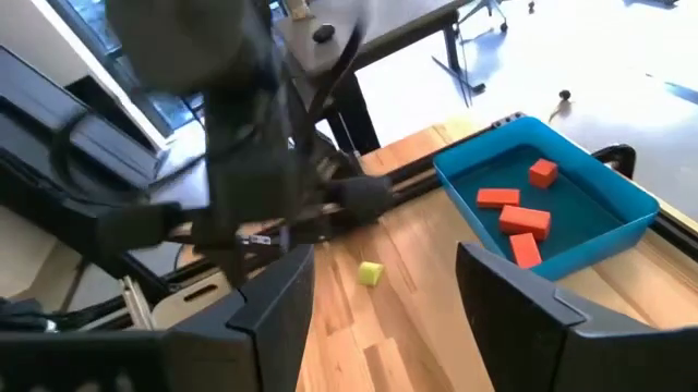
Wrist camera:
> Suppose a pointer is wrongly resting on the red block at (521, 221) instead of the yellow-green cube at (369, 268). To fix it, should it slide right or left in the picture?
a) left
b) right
a) left
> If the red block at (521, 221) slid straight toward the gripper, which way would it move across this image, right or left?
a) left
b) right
a) left
